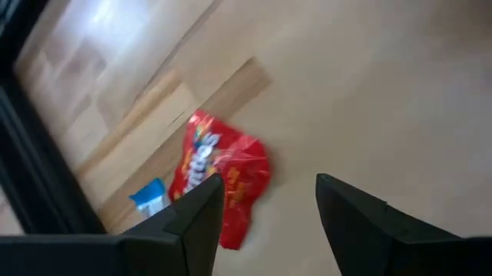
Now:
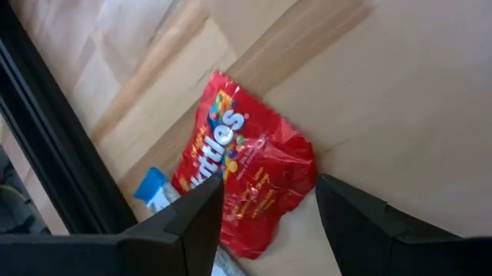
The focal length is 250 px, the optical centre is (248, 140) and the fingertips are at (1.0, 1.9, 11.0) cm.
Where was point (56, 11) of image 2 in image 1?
[59, 77]
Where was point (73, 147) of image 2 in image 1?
[58, 182]
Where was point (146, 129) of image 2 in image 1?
[128, 162]
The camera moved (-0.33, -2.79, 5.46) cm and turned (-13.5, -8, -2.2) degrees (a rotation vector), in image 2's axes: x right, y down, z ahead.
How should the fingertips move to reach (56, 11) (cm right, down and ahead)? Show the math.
In image 1: (59, 77)
Lens distortion: small
Without the rotation = (59, 77) rotated by (13.5, 8, 2.2) degrees = (99, 12)
Shift in x = 99 - 56 = 43 px
Pixels from centre = 99 - 248 = -149 px
Depth = (focal length · move right - pixels from centre · move ahead) / shift = (250 · (-0.33) - (-149) · 5.46) / 43 = (-82.5 - (-813.54)) / 43 = 731.04 / 43 = 17.0 cm
Right of the camera ≈ -13.2 cm
Down from the camera ≈ -8.9 cm
Offset = (right, down, depth) - fingertips = (-13.2, -8.9, 17.0) - (1.0, 1.9, 11.0) = (-14.2, -10.8, 6.0) cm
Is that point where the fingertips would close? no
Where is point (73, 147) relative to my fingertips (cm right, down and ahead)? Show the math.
In image 1: (58, 182)
Lens distortion: small
Without the rotation = (58, 182) rotated by (13.5, 8, 2.2) degrees = (109, 116)
Shift in x = 109 - 73 = 36 px
Pixels from centre = 109 - 248 = -139 px
Depth = (focal length · move right - pixels from centre · move ahead) / shift = (250 · (-0.33) - (-139) · 5.46) / 36 = (-82.5 - (-758.94)) / 36 = 676.44 / 36 = 18.8 cm
Right of the camera ≈ -13.3 cm
Down from the camera ≈ 0.6 cm
Offset = (right, down, depth) - fingertips = (-13.3, 0.6, 18.8) - (1.0, 1.9, 11.0) = (-14.3, -1.3, 7.8) cm
Is that point where the fingertips would close? no
